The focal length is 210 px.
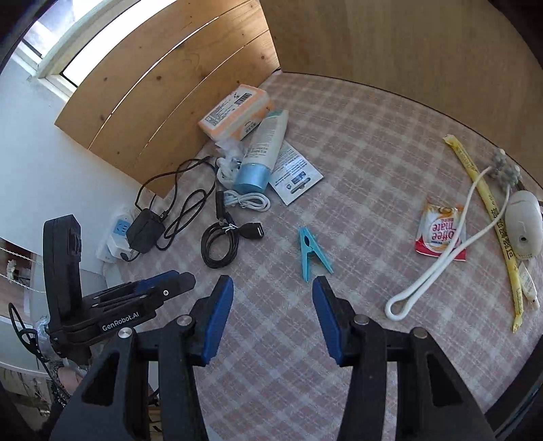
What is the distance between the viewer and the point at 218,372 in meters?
0.20

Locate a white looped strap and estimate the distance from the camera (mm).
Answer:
(437, 265), 146 mm

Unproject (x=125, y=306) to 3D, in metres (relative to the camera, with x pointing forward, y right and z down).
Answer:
(0.114, -0.105, 0.057)

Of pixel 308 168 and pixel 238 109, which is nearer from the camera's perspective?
pixel 308 168

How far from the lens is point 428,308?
5.72 inches

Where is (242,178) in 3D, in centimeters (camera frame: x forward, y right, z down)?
(23.8, -3.5, -5.6)

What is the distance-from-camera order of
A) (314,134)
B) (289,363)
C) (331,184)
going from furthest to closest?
1. (314,134)
2. (331,184)
3. (289,363)

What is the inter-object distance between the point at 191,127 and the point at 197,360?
1.196 feet

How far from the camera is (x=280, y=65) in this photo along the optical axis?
0.34 meters

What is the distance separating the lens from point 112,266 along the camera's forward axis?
1.204ft

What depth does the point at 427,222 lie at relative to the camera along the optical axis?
0.17 m

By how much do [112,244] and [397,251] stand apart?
453 mm

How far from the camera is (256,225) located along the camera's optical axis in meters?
0.23

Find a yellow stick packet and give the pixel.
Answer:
(491, 210)

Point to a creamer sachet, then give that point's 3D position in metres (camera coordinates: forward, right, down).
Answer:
(439,231), at (0.158, 0.166, 0.005)

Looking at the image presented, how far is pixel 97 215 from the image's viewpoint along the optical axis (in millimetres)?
308

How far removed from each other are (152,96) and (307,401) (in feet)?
1.54

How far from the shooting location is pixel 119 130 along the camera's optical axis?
0.801ft

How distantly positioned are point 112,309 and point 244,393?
17.5 centimetres

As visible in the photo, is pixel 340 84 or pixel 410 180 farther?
pixel 340 84
